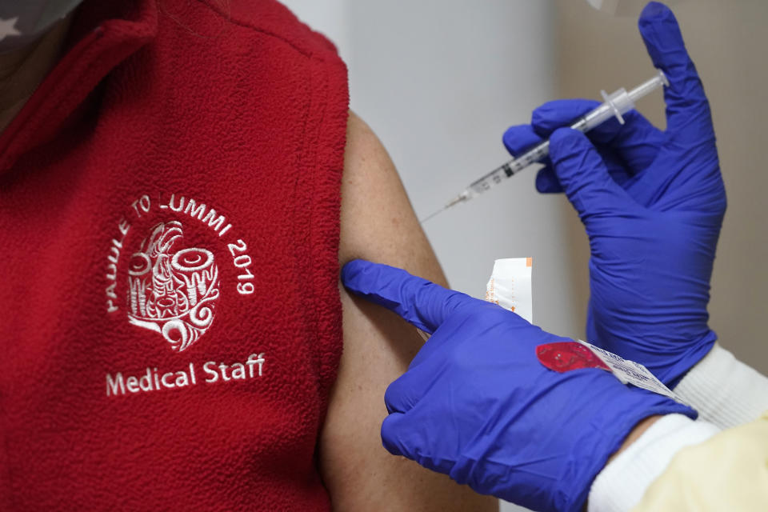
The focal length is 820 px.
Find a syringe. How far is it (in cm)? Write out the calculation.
Location: (543, 148)
Opposite edges: (423, 220), (663, 76)
Apparent span = sqrt((663 - 423)**2 + (220 - 76)**2) = 280 px
Physical span ~ 14.9 cm
Distance = focal length * physical span / apparent span = 820 * 14.9 / 280 = 43.6 cm
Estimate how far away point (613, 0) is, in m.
0.44
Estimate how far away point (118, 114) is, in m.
0.33
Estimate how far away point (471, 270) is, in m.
0.53
